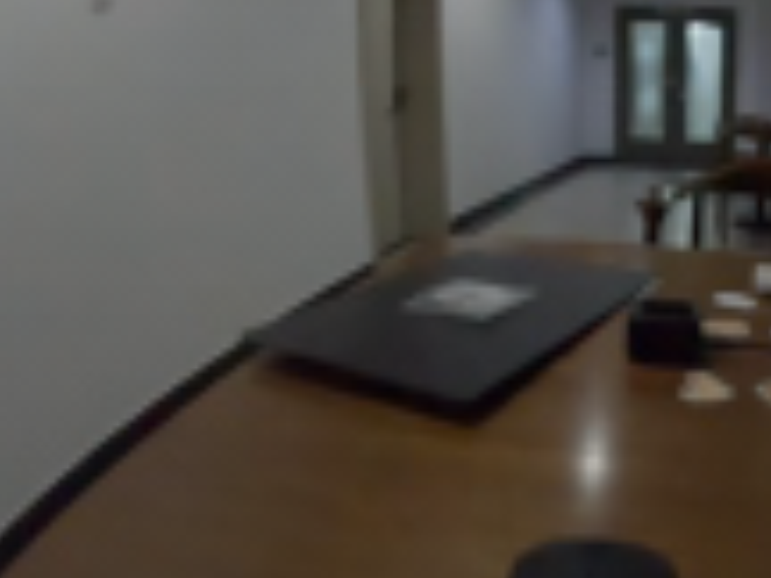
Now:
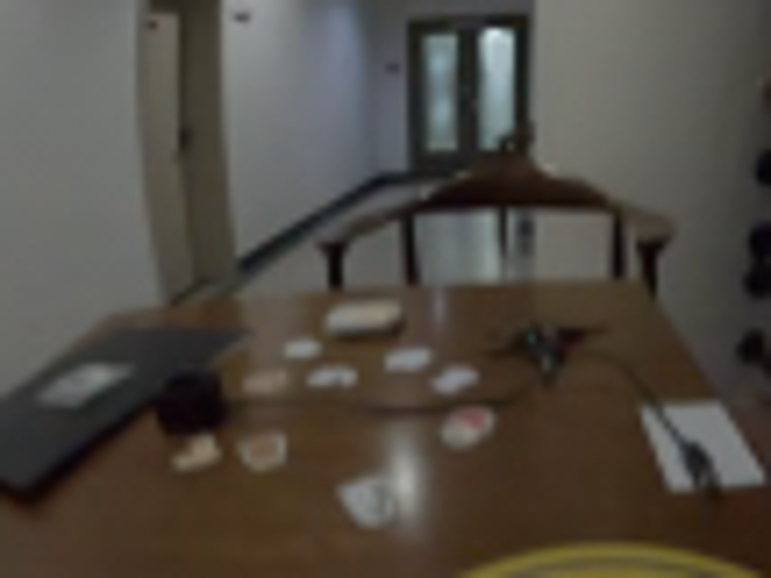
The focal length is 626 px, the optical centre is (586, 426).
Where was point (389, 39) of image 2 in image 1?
[596, 21]
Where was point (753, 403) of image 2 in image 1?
out of view
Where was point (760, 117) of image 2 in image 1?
out of view
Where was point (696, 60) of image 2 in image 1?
out of view
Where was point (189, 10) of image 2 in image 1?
out of view
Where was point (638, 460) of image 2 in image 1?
out of view
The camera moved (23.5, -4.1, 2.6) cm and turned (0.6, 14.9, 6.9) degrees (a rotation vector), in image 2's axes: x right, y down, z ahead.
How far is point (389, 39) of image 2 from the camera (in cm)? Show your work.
Same point in image 1: (596, 21)
Lens distortion: too large to triangulate
Depth by eye ≈ 581.6 cm
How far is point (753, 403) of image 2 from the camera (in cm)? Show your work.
Same point in image 1: out of view, so can't triangulate
Depth by eye ≈ 174.3 cm
